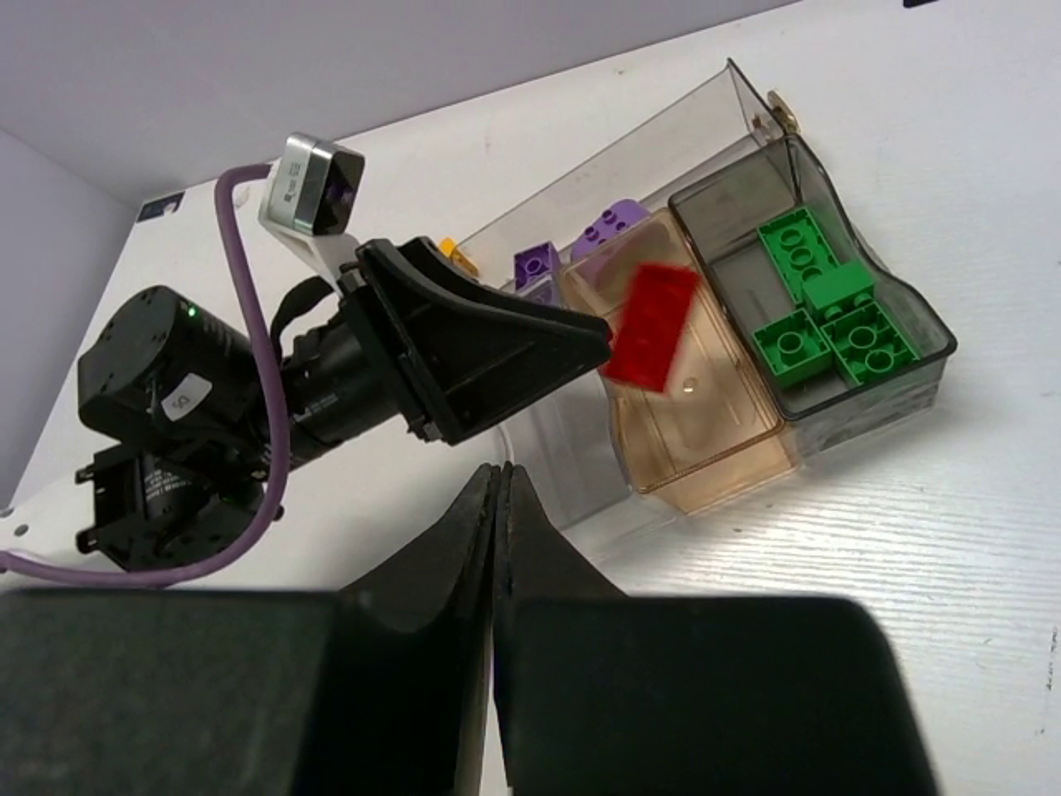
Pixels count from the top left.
> Could you tell me the width of the green brick seen at x=838, y=291?
0.9in
> I want to know how far the green brick seen at x=838, y=291 is from the green lego seen at x=798, y=355.
1.5in
